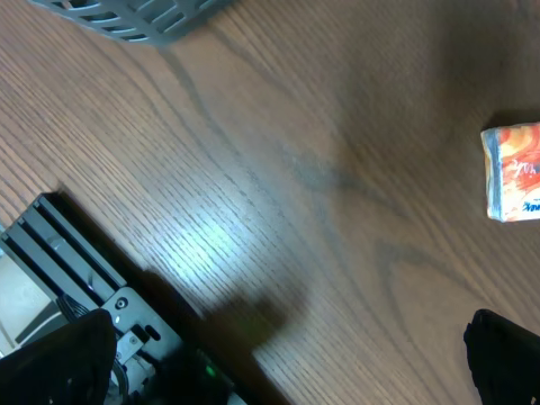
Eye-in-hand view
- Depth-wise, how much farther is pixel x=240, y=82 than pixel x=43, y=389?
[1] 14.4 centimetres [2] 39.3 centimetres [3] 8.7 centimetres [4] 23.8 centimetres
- [4]
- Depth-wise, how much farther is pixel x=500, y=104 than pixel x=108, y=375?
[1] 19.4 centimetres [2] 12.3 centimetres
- [1]
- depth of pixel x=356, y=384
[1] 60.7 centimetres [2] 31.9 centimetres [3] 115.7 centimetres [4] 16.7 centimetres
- [2]
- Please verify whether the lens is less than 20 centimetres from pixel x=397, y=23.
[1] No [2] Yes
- [1]
